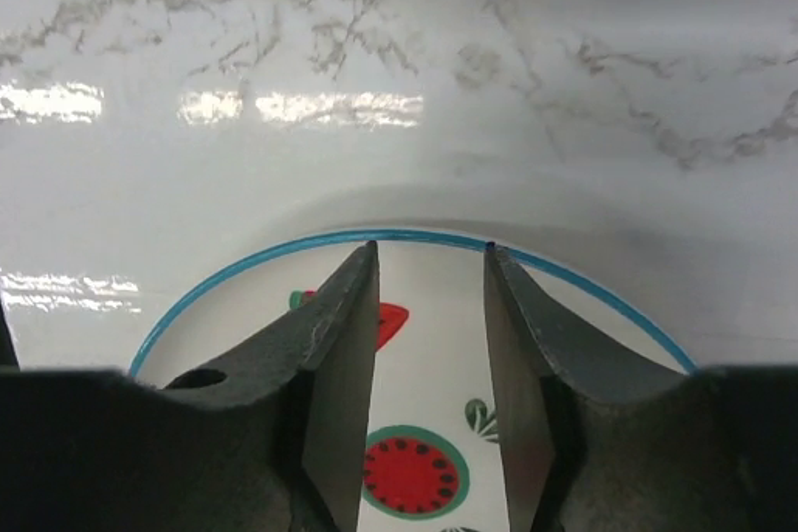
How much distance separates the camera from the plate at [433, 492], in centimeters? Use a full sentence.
From the lens, the plate is about 21.1cm away.

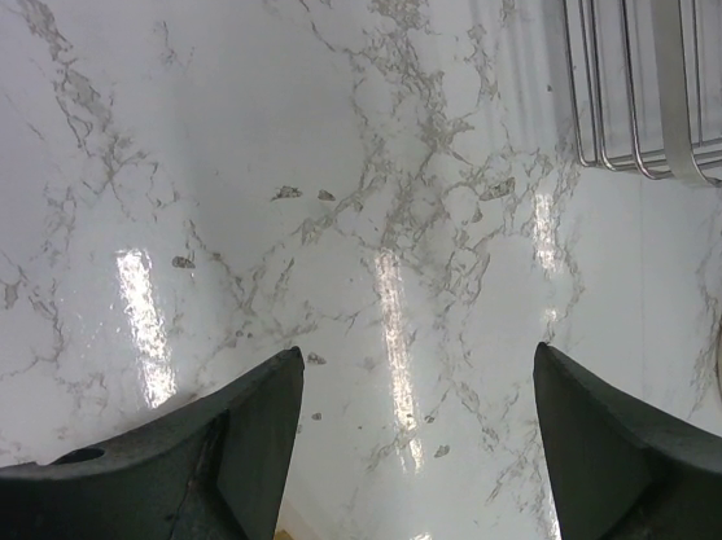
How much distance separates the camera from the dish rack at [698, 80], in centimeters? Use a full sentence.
From the lens, the dish rack is about 35.7cm away.

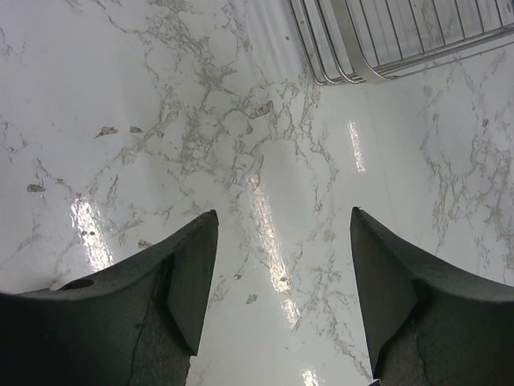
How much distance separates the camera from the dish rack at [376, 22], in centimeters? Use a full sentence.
From the lens, the dish rack is about 35.1cm away.

